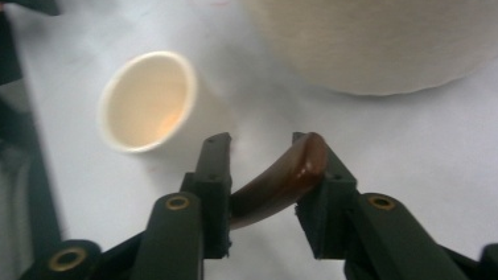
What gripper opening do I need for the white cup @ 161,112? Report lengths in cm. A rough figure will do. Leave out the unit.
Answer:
6
